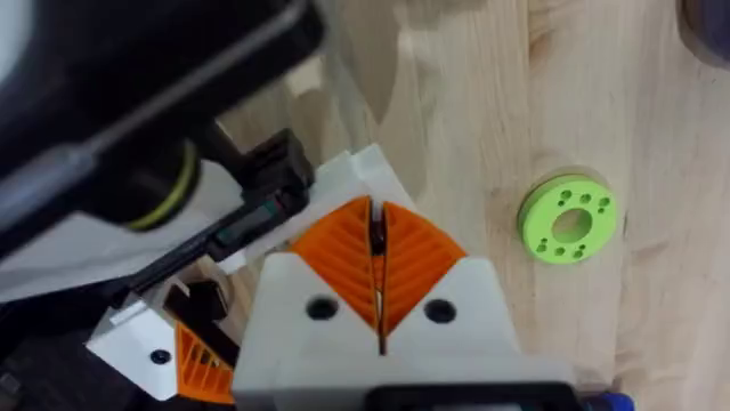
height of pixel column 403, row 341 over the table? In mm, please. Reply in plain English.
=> It's 266 mm up.
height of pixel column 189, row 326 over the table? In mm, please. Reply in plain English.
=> It's 173 mm up.
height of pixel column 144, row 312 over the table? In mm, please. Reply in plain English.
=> It's 180 mm up.
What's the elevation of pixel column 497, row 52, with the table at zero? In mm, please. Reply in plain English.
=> It's 0 mm up.
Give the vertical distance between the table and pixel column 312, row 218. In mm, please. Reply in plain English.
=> It's 184 mm up.
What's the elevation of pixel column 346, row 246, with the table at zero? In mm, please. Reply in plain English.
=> It's 223 mm up.
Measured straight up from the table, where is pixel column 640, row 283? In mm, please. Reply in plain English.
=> It's 0 mm up.
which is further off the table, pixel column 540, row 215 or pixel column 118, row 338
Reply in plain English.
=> It's pixel column 118, row 338.
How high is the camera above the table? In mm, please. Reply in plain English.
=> The camera is at 340 mm.
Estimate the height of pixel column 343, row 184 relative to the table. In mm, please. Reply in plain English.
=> Its height is 180 mm.
